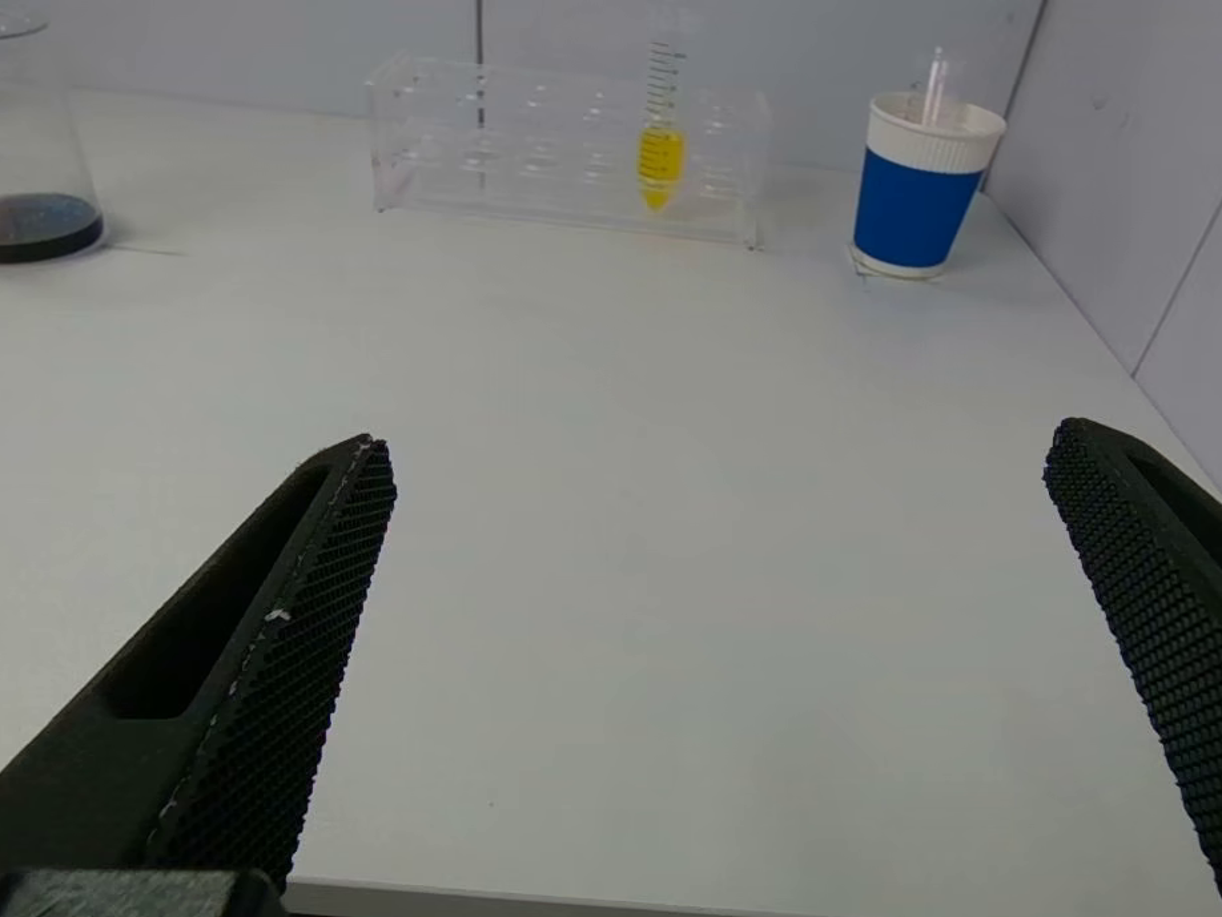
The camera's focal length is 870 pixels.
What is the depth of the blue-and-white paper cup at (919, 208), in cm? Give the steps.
True span ≈ 8.9 cm
Opposite edges: (905, 278), (937, 124)
Apparent span = √((937 - 905)² + (278 - 124)²) = 157 px
Depth = focal length · true span / apparent span = 870 · 8.9 / 157 = 49.3 cm
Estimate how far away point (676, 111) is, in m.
0.503
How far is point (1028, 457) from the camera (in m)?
0.388
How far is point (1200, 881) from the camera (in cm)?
23.1
